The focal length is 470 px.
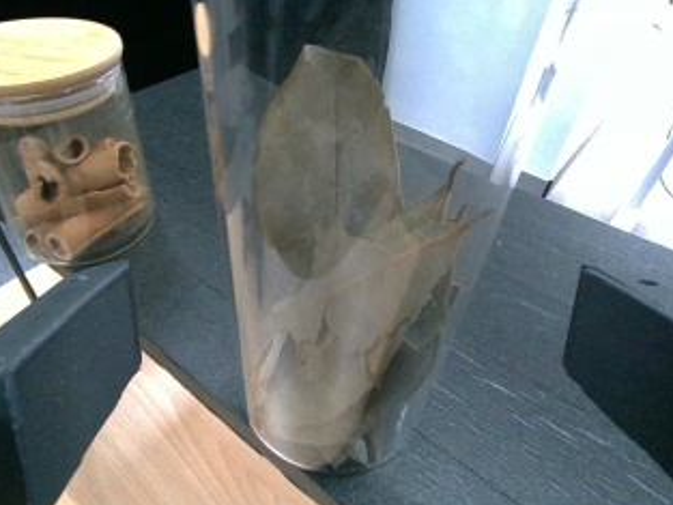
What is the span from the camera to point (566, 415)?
0.550 feet

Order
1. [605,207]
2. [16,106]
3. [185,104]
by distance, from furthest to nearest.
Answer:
1. [605,207]
2. [185,104]
3. [16,106]

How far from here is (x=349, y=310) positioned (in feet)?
0.35

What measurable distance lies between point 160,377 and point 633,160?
2.11 meters

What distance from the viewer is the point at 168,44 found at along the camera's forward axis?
1.31 m

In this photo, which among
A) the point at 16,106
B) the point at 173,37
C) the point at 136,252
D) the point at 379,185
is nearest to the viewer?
the point at 379,185

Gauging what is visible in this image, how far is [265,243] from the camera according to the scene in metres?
0.10

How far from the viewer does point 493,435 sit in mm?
160

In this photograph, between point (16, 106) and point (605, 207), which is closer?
point (16, 106)

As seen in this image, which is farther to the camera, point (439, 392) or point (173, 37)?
point (173, 37)

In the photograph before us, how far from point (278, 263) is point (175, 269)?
0.12 m

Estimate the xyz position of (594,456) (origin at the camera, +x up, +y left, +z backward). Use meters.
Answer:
(-0.067, -0.084, -0.158)

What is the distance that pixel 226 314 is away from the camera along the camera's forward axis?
0.19 m

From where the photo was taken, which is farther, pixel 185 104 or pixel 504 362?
pixel 185 104

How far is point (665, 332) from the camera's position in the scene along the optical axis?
0.246ft

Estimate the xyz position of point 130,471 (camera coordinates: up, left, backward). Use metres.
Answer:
(-0.167, 0.157, -0.344)

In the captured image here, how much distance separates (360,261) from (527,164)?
1734 millimetres

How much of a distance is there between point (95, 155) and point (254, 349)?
115 mm

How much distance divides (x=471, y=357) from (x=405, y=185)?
0.377 ft

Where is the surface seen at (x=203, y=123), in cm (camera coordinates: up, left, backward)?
(8.5, 8.8, -30.2)

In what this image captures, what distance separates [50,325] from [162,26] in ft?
4.69

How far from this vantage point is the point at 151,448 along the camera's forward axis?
358 millimetres

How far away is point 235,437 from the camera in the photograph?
1.215 ft
